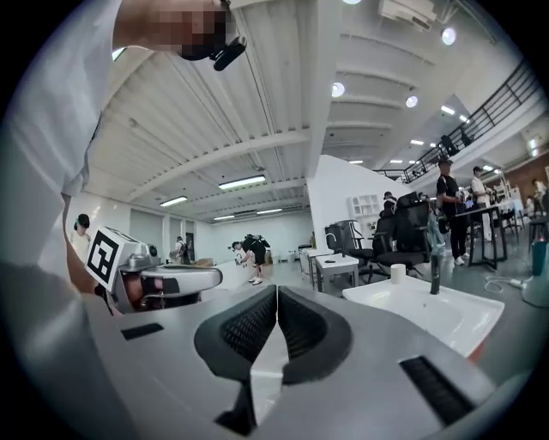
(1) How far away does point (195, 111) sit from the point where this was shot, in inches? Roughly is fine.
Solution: 66 in or so.
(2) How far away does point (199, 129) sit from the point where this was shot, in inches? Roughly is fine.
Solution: 82 in or so.
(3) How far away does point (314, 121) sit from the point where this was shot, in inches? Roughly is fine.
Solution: 80 in or so.
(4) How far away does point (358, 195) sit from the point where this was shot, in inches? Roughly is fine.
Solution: 195 in or so.
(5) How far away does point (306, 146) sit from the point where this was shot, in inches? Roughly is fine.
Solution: 121 in or so.
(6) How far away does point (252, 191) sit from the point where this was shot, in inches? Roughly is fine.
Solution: 209 in or so.
